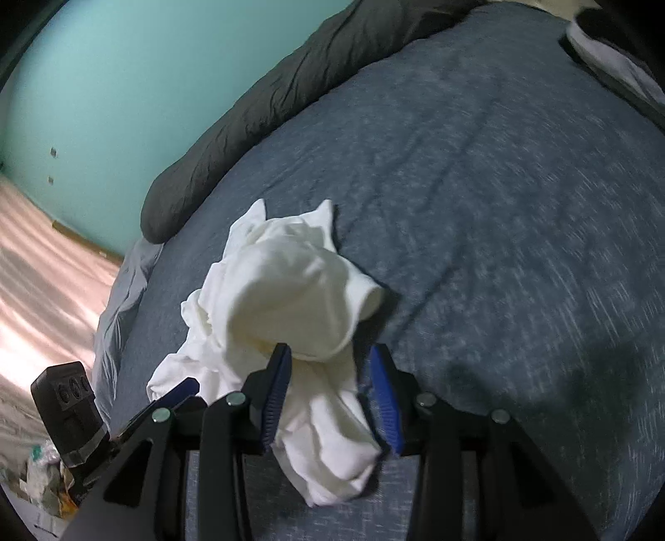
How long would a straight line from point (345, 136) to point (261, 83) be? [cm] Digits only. 62.8
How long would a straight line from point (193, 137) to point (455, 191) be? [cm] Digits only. 129.3
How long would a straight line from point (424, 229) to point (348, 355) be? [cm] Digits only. 13.4
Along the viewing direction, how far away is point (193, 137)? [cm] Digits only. 99.5
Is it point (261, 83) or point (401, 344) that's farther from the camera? point (261, 83)
